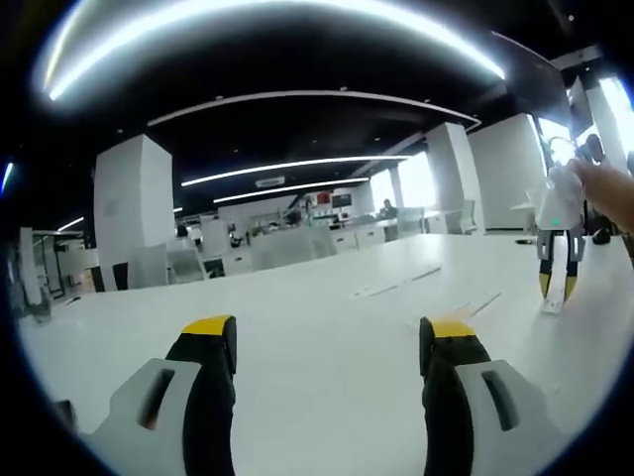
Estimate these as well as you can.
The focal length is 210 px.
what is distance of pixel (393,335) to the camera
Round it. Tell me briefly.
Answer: Roughly 0.3 m from the viewpoint.
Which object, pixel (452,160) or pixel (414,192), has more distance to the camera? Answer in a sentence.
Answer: That would be pixel (414,192).
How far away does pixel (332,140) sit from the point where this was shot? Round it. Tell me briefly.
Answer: 3.8 m or so.
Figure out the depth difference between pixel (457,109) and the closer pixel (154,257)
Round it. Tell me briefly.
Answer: by 1.5 m
